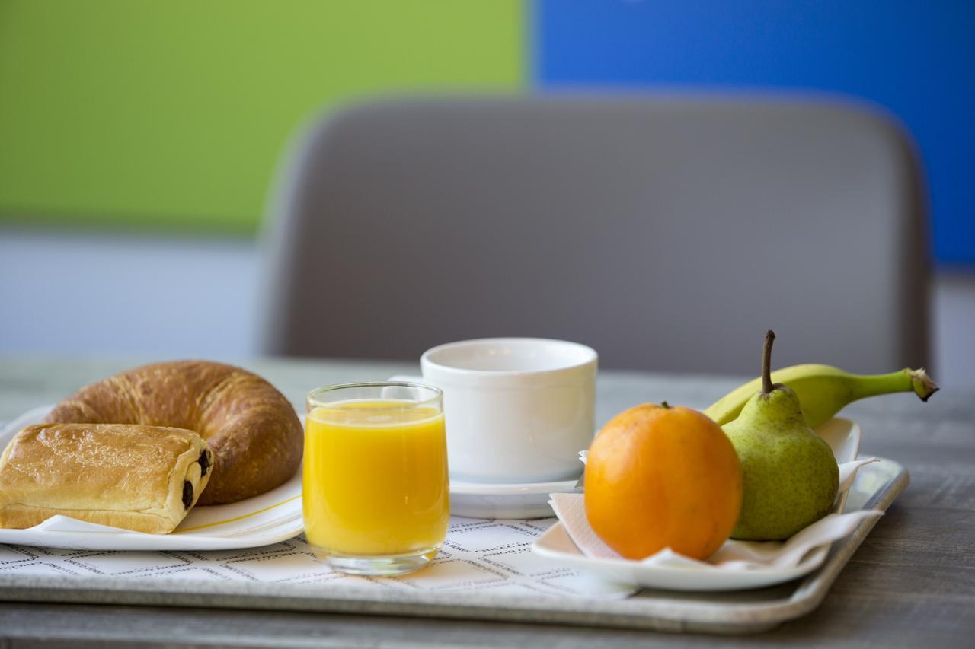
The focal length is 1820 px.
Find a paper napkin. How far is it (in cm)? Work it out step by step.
Position in the image: (730, 548)
Opposite edges: (573, 539), (883, 513)
Size in the image = √((883 − 573)² + (539 − 513)²) = 311 px
Real size ≈ 15.1 cm
Depth = focal length × real size ÷ size in the image = 1820 × 15.1 ÷ 311 = 88.4 cm
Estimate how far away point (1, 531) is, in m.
0.908
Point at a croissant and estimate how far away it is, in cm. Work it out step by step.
Position in the image: (206, 411)
Opposite edges: (85, 386), (302, 450)
Size in the image = √((302 − 85)² + (450 − 386)²) = 226 px
Real size ≈ 13.0 cm
Depth = focal length × real size ÷ size in the image = 1820 × 13.0 ÷ 226 = 104.7 cm
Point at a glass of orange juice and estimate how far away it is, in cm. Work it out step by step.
Position in the image: (375, 475)
Opposite edges: (375, 384), (376, 573)
Size in the image = √((376 − 375)² + (573 − 384)²) = 189 px
Real size ≈ 9.2 cm
Depth = focal length × real size ÷ size in the image = 1820 × 9.2 ÷ 189 = 88.6 cm
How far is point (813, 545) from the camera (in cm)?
86.6
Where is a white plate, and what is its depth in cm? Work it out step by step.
Position in the image: (698, 576)
Opposite edges: (540, 555), (845, 497)
Size in the image = √((845 − 540)² + (555 − 497)²) = 310 px
Real size ≈ 14.4 cm
Depth = focal length × real size ÷ size in the image = 1820 × 14.4 ÷ 310 = 84.5 cm
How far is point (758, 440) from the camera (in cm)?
91.5
